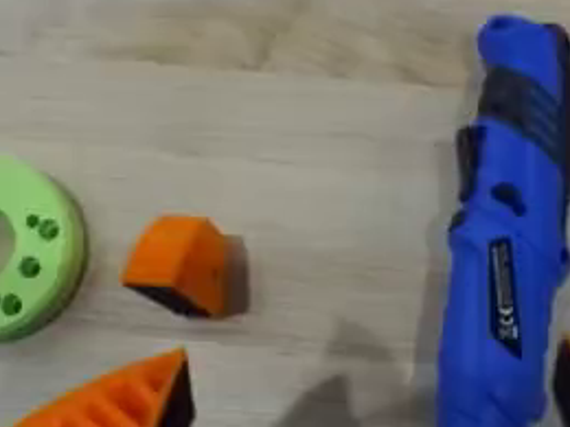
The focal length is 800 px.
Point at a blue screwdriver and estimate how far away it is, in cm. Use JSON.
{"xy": [518, 143], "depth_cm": 35.6}
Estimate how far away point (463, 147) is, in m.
0.37
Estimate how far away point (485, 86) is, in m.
0.37
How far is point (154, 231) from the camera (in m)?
0.33
